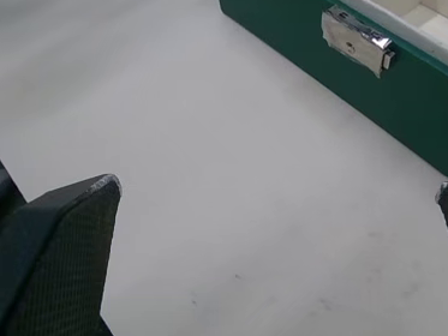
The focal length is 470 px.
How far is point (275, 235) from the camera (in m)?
0.21
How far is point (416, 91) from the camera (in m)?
0.19
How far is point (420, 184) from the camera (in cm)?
21.2
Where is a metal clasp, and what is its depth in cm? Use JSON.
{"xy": [356, 40], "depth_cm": 19.7}
